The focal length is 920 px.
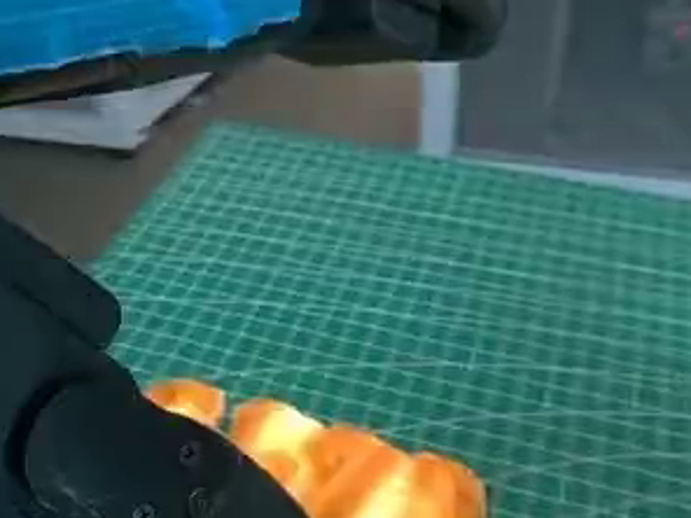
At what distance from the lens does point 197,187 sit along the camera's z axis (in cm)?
43.1

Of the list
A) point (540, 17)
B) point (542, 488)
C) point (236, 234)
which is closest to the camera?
point (542, 488)

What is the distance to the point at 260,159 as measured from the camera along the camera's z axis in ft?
1.482

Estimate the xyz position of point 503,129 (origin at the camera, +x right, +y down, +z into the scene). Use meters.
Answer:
(0.268, -0.223, 1.564)

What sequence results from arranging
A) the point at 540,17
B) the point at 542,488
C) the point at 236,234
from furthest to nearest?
the point at 540,17
the point at 236,234
the point at 542,488

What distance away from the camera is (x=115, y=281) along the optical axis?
37.8 cm

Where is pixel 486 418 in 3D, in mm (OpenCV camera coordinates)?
(48, 54, 321)

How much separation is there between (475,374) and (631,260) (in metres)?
0.099

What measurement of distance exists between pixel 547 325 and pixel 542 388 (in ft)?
0.108

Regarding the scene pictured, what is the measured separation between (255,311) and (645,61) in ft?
4.120

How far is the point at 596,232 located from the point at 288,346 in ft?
0.488

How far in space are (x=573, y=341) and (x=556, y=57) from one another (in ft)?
3.967

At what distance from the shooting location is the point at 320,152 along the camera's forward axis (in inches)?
17.94

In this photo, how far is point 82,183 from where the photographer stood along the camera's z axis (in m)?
1.700

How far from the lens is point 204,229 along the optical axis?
15.99 inches

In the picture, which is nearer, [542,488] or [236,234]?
[542,488]

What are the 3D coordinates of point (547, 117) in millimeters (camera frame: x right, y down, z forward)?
(339, -239, 1543)

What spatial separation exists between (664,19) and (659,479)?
4.136ft

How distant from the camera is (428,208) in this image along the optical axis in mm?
418

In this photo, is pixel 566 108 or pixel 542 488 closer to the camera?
pixel 542 488

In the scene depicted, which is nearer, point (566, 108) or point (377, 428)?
point (377, 428)

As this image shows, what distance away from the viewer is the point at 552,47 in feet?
4.815

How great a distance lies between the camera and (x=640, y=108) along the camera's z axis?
1.503 metres
